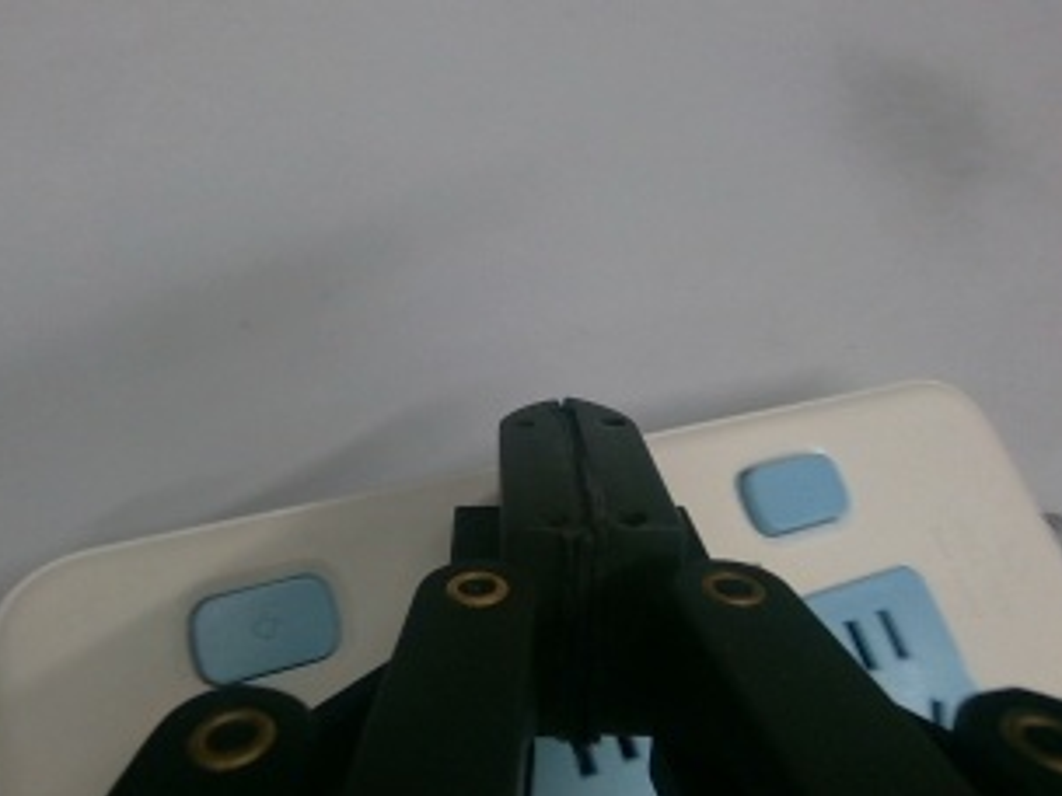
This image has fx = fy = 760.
Question: Which lies at the greater depth: the white power strip or the blue switch? Answer in JSON.
Answer: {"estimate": "white power strip"}

Question: is the blue switch thinner than 0.03m across
Answer in JSON.
Answer: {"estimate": true}

Question: I'd like to know the distance between the white power strip located at (906, 434) and the blue switch located at (263, 626). (Unit: m) Answer in JSON.
Answer: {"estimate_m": 0.113}

